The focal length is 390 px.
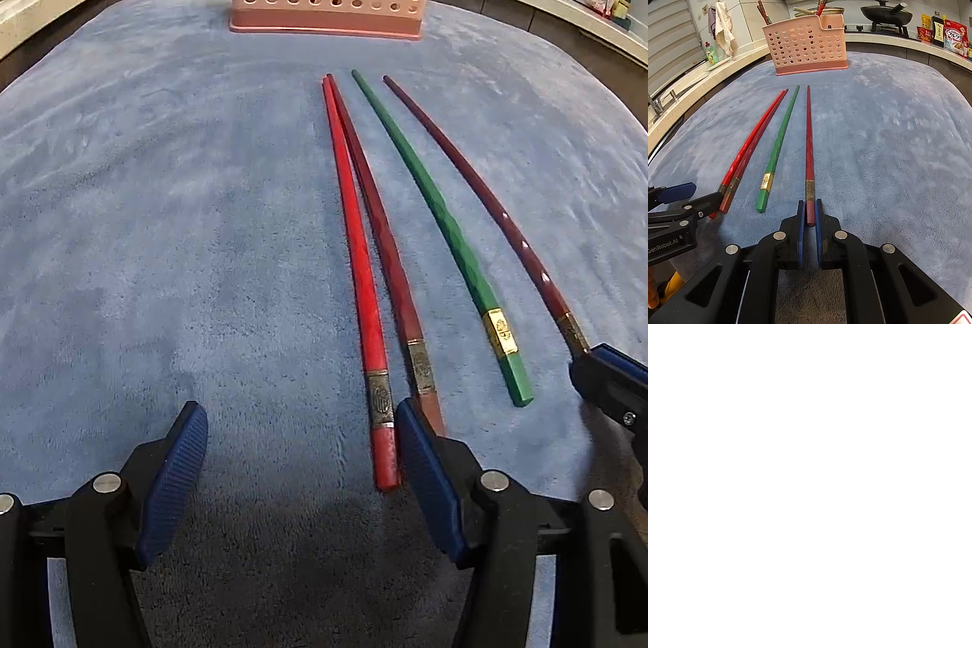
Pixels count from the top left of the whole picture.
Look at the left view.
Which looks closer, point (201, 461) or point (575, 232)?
point (201, 461)

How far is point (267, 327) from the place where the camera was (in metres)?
0.14

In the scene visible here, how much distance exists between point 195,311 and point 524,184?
195mm

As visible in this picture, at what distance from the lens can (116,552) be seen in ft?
0.18

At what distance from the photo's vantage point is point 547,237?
17.9 centimetres

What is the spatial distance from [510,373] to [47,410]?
17.1 centimetres

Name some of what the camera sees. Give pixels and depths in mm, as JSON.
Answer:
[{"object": "blue cloth", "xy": [43, 209], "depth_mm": 150}]

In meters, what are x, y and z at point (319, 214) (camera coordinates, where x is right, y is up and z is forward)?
(-0.001, 0.048, 0.165)

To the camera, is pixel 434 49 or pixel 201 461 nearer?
pixel 201 461

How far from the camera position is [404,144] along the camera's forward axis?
19.4 centimetres

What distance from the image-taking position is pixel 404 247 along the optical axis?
0.16 m

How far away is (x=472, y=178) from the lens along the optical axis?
0.19 m

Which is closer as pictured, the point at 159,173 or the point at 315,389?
the point at 315,389

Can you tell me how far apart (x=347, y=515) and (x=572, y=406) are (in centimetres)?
10.2

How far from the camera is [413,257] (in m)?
0.16

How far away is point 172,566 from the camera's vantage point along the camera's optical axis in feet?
0.31

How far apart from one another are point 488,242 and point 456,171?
2.00 inches

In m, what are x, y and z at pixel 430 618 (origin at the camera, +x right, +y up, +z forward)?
(0.036, -0.095, 0.095)
